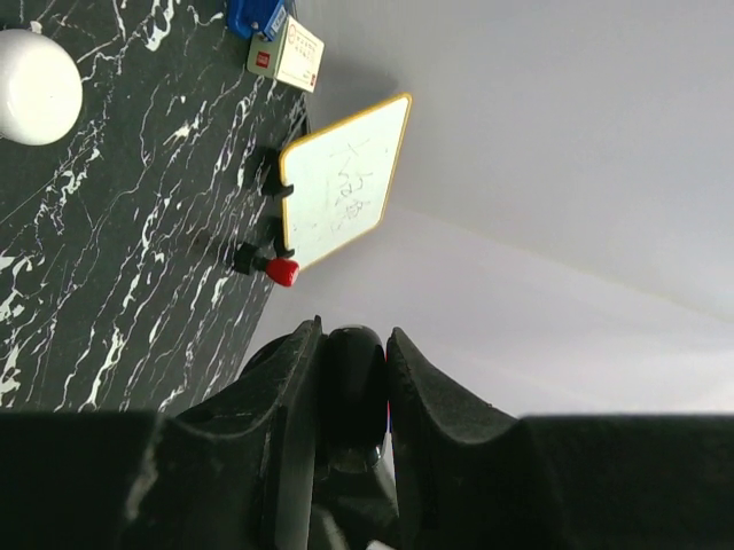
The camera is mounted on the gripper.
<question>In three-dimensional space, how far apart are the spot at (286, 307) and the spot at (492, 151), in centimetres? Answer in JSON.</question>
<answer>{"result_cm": 44.0}</answer>
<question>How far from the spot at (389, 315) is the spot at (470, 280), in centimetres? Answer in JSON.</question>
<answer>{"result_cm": 17.4}</answer>
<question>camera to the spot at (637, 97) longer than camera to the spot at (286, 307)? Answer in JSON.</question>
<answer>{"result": false}</answer>
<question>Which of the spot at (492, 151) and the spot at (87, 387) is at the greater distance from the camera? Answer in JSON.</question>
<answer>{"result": "spot at (492, 151)"}</answer>
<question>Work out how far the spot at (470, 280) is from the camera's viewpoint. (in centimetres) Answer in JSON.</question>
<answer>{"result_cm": 86.1}</answer>
